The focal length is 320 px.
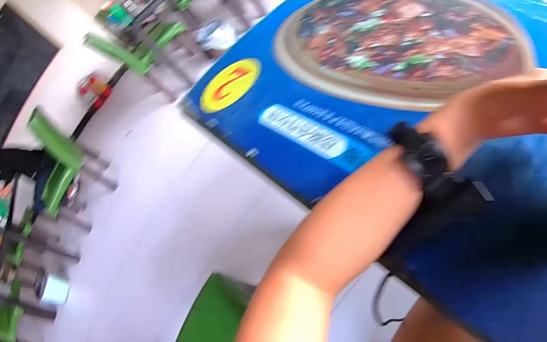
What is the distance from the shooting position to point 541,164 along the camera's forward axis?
0.775 feet

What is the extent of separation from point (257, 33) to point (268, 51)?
0.10 meters

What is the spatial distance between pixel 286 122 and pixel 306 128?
36mm

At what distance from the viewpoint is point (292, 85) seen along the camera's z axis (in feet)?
1.55

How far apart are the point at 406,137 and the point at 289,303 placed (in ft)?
0.55

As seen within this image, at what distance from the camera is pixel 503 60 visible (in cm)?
31.9

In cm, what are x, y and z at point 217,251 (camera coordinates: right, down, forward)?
(-29.8, 40.5, 159.2)

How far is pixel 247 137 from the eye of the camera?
467 millimetres

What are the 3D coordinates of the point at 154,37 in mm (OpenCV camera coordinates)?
(-957, -1063, 2201)

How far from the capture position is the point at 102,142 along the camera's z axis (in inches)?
105.02

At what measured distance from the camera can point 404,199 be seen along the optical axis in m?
0.24

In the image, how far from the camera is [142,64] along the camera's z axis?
2.04 meters

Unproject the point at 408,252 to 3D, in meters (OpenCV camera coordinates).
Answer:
(0.122, 0.072, 0.261)

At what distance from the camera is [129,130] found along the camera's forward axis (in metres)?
2.43

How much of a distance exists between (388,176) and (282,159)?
185 millimetres

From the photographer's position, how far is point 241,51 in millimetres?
613

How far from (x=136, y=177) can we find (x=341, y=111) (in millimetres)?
1971

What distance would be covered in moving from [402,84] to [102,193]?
2550mm
